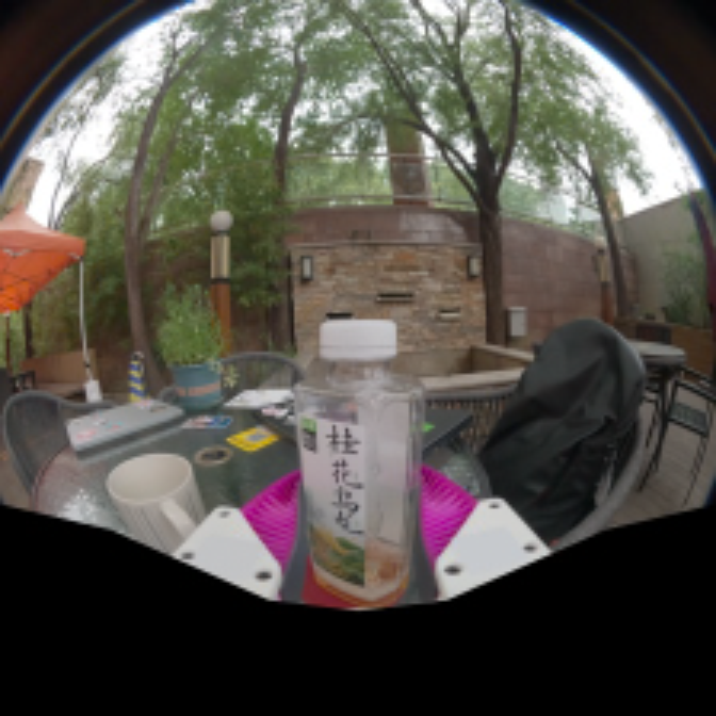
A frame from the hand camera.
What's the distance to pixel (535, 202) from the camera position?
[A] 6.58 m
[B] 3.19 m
B
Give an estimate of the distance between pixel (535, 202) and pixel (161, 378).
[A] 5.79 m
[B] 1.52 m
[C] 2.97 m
A
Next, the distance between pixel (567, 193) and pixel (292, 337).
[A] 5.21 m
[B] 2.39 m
A
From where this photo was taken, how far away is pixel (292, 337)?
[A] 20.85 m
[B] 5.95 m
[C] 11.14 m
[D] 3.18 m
D
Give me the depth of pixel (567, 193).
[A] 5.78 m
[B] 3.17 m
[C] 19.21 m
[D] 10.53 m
B
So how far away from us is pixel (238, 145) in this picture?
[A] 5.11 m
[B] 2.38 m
B
